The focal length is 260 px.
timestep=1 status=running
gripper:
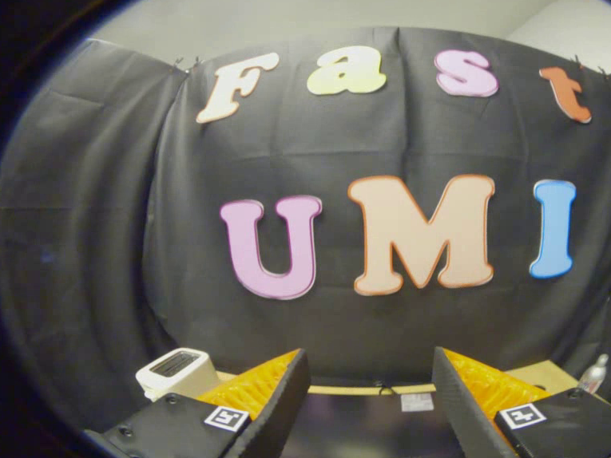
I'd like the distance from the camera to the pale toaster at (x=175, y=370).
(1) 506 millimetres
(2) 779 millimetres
(1)
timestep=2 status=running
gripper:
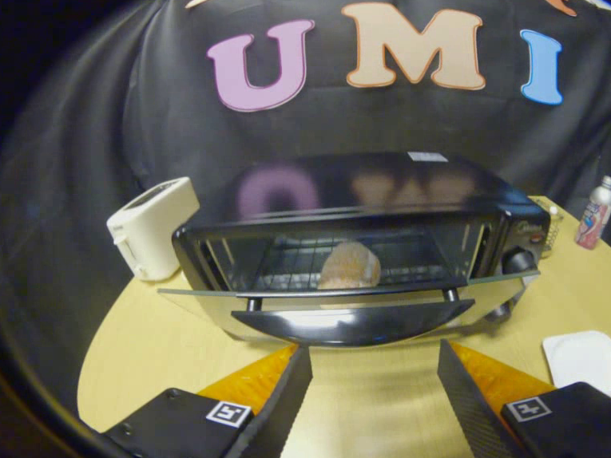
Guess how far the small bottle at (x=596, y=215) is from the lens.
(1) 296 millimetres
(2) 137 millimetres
(1)
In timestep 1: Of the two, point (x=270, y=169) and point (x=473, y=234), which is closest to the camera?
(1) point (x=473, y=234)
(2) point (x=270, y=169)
(1)
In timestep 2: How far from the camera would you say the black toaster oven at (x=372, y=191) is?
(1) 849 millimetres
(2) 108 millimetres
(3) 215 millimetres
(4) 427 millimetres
(3)
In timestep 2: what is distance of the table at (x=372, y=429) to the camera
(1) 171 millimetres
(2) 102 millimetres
(1)
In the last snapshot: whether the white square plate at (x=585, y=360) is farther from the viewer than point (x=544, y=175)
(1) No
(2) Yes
(1)
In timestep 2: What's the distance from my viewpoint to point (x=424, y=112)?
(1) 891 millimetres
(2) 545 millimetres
(2)
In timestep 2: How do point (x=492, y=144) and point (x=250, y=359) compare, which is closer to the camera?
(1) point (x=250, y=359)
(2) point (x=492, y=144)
(1)
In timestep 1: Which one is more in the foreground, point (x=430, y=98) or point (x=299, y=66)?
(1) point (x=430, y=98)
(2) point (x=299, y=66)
(1)
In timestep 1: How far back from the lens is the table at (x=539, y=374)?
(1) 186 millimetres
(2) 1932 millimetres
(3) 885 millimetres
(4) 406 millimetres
(4)
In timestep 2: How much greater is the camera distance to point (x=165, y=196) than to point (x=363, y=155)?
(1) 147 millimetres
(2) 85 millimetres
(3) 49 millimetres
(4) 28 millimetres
(1)
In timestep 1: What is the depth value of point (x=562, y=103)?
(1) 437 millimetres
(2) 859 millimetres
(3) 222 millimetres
(1)
